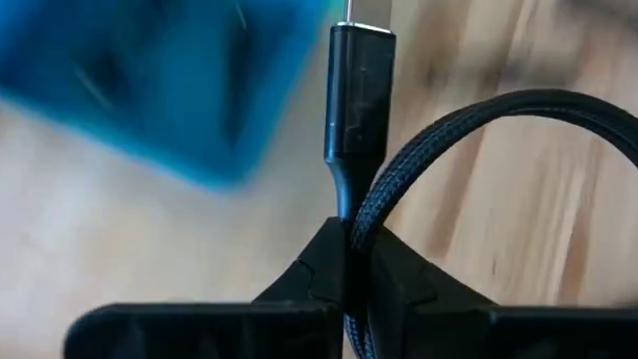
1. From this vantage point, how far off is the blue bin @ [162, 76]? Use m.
About 0.287 metres.
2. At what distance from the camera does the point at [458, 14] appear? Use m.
About 0.312 metres.
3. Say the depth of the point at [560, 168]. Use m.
About 0.281 metres.
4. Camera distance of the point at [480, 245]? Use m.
About 0.266 metres.
